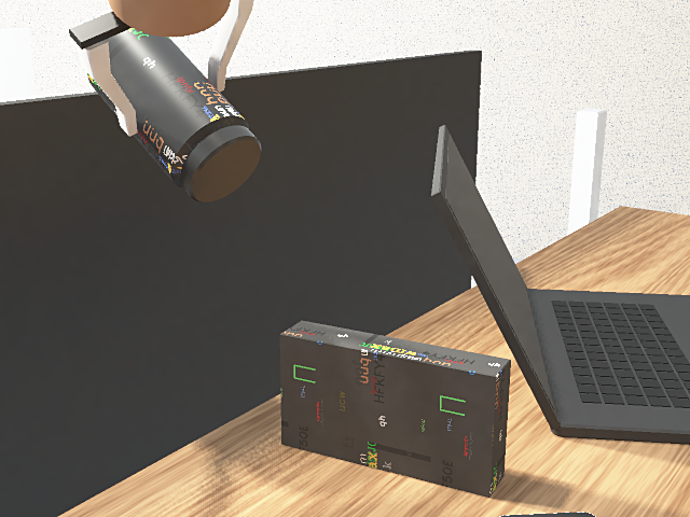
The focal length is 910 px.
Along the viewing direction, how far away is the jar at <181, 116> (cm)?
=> approximately 62.3 centimetres
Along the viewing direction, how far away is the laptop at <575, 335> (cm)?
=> approximately 92.3 centimetres
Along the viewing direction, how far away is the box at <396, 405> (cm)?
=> approximately 66.8 centimetres
